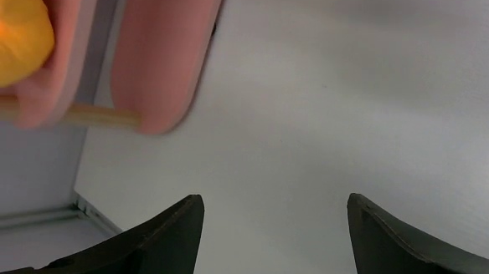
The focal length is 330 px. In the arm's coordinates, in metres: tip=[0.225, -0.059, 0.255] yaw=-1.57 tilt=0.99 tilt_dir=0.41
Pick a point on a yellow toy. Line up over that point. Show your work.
Yellow toy: at (27, 32)
Where the gripper would land: (391, 179)
Error right in the picture ~ -0.253 m
Error up in the picture ~ 0.135 m
Picture right, in the arm's axes = (cos(yaw), sin(yaw)) = (cos(-1.57), sin(-1.57)) = (0.001, -1.000)
Picture up, in the arm's axes = (-sin(yaw), cos(yaw)) = (1.000, 0.001)
Move = error right * picture right + error up * picture up = -0.253 * (0.001, -1.000) + 0.135 * (1.000, 0.001) = (0.135, 0.253) m
New position = tip + move = (0.225, -0.059) + (0.135, 0.253) = (0.360, 0.194) m
Distance to move = sqrt(0.135**2 + 0.253**2) = 0.287 m
Lined up to begin with (within 0.02 m)? 0.287 >= 0.02, so no
